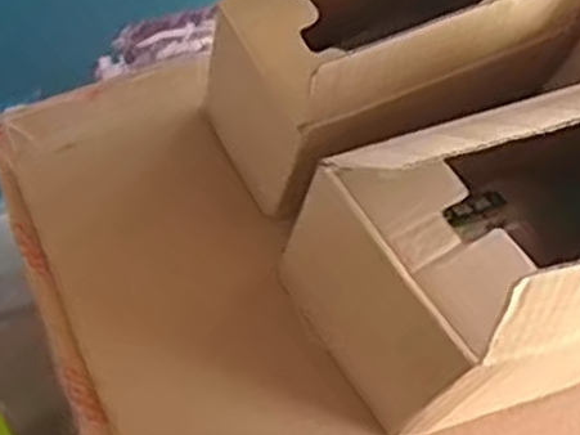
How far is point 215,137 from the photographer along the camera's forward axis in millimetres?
654

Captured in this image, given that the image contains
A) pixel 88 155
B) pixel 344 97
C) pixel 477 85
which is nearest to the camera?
pixel 344 97

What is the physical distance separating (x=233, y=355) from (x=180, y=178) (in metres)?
0.13

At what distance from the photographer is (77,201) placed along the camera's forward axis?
0.62m

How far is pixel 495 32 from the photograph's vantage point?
52.9cm

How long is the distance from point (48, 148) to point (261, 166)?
6.08 inches

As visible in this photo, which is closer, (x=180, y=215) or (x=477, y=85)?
(x=477, y=85)

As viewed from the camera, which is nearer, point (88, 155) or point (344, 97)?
point (344, 97)

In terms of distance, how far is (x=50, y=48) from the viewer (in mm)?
1052

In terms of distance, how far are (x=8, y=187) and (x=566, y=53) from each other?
390 mm

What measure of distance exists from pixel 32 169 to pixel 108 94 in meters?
0.08

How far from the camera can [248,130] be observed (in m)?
0.62

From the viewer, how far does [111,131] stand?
0.64 metres

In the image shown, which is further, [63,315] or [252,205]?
[252,205]

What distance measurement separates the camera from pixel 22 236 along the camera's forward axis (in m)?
0.61

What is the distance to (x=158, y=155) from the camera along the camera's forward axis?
0.64 meters

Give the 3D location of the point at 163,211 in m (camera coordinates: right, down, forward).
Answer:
(-0.090, -0.004, 0.634)

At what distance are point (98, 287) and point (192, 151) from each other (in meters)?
0.12

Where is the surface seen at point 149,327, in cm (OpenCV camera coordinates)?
(-9.3, 7.3, 59.6)

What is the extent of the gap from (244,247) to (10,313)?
2.694 feet

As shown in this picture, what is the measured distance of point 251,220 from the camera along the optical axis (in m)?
0.65

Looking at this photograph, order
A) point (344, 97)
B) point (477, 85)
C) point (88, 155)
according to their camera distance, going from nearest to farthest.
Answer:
point (344, 97) < point (477, 85) < point (88, 155)

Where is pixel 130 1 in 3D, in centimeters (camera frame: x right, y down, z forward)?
(-18.8, -25.5, 103.6)
